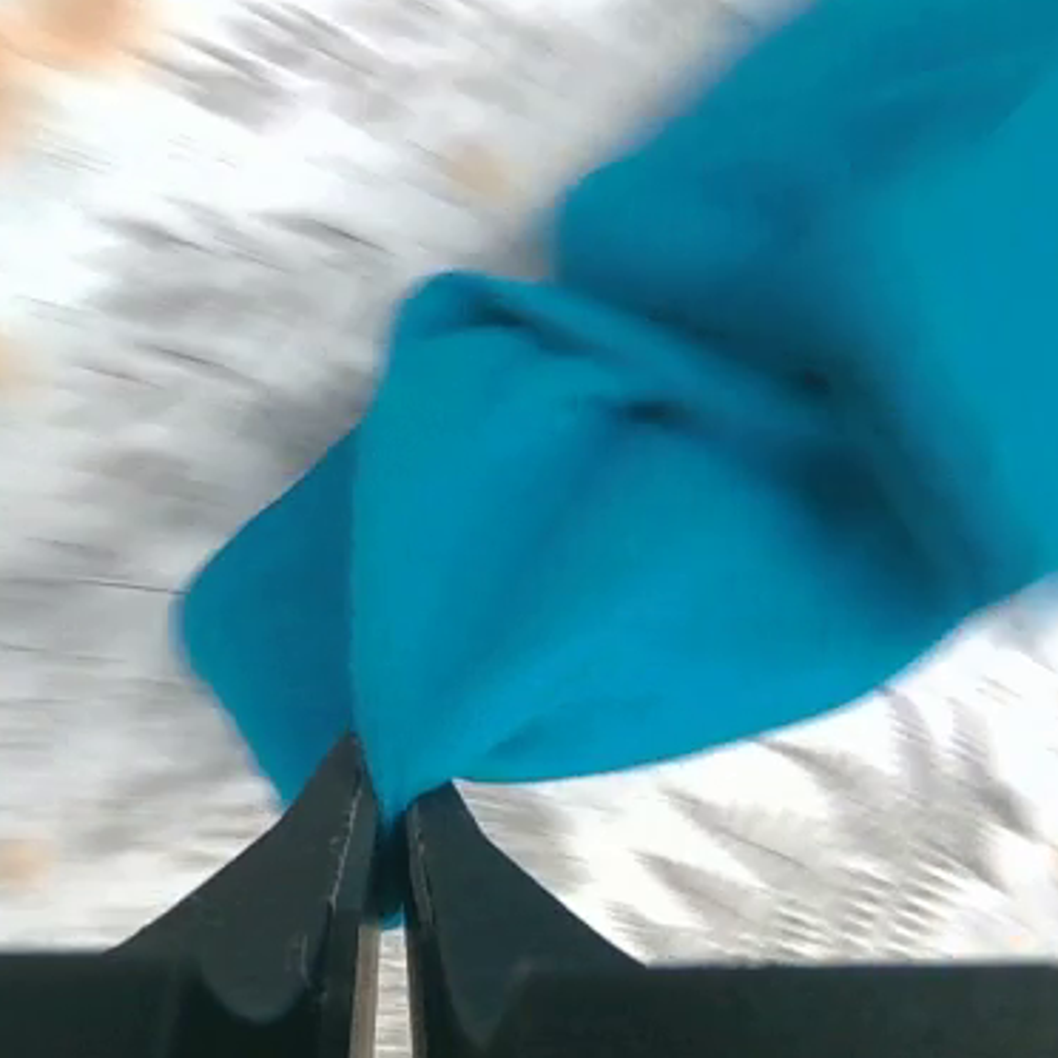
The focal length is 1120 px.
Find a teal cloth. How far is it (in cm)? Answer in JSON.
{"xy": [976, 246], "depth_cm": 23.5}
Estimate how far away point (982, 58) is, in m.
0.251
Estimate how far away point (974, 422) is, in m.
0.238
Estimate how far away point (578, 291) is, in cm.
27.9
